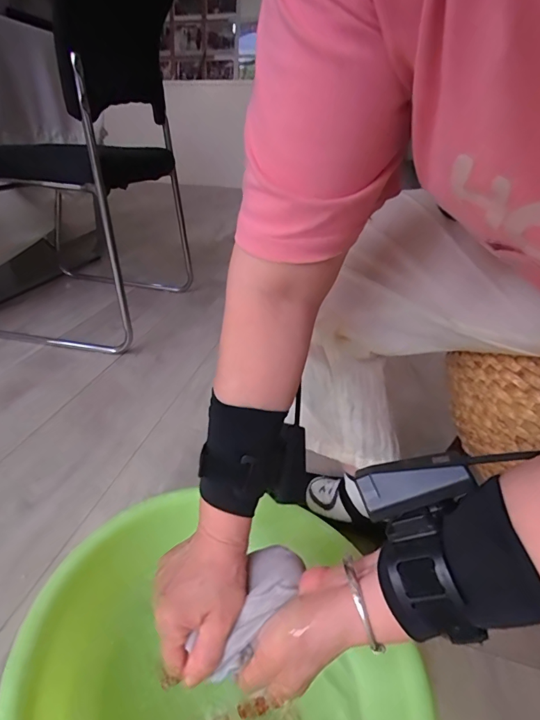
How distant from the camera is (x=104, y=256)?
1.584 metres

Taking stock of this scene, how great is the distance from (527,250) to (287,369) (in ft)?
0.549

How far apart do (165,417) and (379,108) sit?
0.658 meters

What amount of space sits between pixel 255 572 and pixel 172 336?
0.789m

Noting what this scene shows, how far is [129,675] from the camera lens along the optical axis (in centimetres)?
39.6

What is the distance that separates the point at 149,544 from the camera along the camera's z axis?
17.93 inches

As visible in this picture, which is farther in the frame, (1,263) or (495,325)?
(1,263)

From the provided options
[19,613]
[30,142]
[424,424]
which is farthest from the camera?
[30,142]

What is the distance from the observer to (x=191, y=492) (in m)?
0.491

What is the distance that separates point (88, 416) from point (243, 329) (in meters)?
0.577

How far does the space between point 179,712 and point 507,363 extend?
469 mm

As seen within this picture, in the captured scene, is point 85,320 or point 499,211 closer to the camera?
point 499,211

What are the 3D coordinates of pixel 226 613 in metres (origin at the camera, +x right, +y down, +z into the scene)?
(-0.036, 0.193, 0.313)

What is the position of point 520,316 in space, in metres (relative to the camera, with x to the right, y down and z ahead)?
(0.214, -0.039, 0.375)

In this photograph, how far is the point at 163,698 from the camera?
39.6 cm

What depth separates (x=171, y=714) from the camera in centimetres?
39.0

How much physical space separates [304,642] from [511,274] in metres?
0.341

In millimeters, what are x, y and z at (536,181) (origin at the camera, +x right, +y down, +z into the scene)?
(111, -76, 181)

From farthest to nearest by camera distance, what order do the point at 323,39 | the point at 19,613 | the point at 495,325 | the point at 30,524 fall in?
1. the point at 30,524
2. the point at 19,613
3. the point at 495,325
4. the point at 323,39

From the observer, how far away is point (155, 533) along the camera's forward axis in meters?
0.461

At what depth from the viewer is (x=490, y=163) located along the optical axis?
0.192m

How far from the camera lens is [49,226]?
1222 millimetres

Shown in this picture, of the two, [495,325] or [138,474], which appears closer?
[495,325]
